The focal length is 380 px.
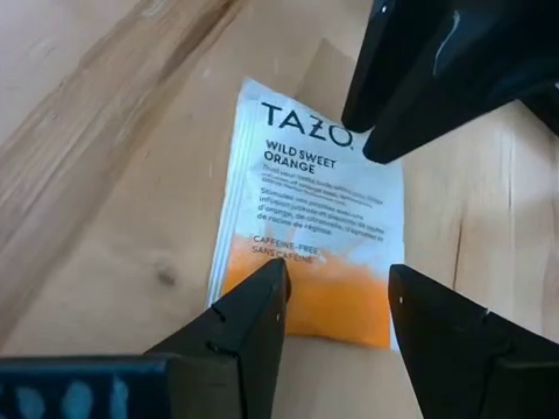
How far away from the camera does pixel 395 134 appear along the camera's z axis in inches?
4.53

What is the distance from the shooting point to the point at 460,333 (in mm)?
66

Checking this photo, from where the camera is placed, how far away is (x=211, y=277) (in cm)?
11.1

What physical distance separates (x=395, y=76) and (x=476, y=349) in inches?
3.50

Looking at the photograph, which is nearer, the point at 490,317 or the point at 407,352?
the point at 490,317

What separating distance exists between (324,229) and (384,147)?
1.47 inches

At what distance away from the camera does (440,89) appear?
0.106 m

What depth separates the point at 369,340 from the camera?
0.131 m

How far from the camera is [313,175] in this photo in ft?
0.466

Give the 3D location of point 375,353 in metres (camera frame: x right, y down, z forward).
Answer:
(0.034, 0.051, 0.131)

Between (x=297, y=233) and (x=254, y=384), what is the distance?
6.4 centimetres

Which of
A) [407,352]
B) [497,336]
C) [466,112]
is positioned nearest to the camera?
[497,336]

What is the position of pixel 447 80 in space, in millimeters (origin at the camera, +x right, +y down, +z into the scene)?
(48, -36, 103)

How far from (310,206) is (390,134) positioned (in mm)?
39

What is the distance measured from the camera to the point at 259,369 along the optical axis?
7.6 centimetres

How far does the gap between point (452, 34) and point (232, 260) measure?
0.299 feet

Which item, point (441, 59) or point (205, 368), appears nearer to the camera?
point (205, 368)

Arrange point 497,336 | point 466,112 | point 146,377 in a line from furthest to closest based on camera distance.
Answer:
point 466,112, point 497,336, point 146,377

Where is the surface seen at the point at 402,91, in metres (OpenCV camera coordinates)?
(0.038, -0.036, 0.113)

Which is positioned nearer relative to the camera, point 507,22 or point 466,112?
point 507,22

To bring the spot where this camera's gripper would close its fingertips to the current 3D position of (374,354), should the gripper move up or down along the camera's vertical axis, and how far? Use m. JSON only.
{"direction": "down", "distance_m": 0.031}

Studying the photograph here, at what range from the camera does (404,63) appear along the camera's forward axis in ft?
0.388

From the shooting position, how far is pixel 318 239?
5.30 inches

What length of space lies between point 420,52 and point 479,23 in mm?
20

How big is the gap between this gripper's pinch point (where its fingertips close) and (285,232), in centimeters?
2.8

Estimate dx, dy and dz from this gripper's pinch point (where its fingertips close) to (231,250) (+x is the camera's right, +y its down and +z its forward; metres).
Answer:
(-0.032, -0.007, 0.008)

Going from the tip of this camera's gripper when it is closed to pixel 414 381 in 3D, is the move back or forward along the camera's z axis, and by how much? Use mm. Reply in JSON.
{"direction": "back", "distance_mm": 22}
